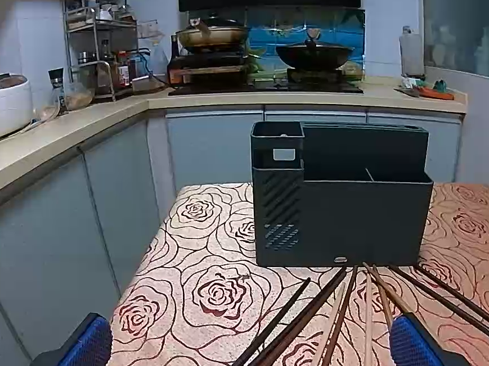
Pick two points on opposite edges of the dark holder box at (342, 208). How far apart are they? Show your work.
Physical size ≈ 16.7 cm
Edge pixels: (342, 123), (342, 263)
Size in the image = 263 - 123 = 140 px
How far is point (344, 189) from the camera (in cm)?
36.6
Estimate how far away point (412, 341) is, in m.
0.091
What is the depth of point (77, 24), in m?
1.153
